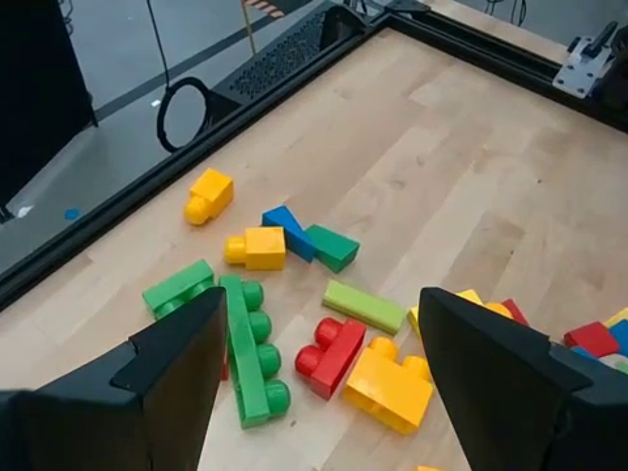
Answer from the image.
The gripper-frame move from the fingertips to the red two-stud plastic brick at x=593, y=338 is 274mm to the right, 162mm down and 238mm forward.
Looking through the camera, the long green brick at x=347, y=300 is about 399mm away.
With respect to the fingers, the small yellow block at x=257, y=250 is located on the left.
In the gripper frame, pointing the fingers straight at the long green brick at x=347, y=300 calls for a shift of 48mm to the right and 134mm down.
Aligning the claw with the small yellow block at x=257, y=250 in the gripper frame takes 38mm to the left and 92mm down.
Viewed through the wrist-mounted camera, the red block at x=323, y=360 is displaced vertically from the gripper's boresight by 156mm down.
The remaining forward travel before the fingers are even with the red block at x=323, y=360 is 197mm.
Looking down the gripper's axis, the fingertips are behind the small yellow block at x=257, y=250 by 281mm.
